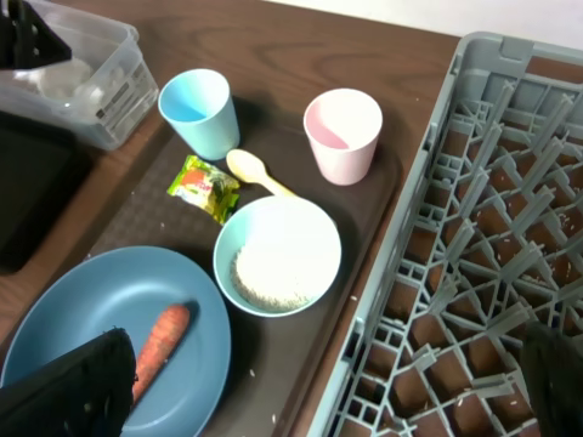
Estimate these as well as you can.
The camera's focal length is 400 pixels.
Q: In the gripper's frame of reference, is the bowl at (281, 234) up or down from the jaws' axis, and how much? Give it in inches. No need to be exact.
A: 5 inches down
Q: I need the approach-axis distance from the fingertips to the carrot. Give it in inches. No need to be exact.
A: 9 inches
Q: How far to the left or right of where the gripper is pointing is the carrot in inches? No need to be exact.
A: 6 inches left
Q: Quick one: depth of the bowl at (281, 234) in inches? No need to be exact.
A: 16 inches
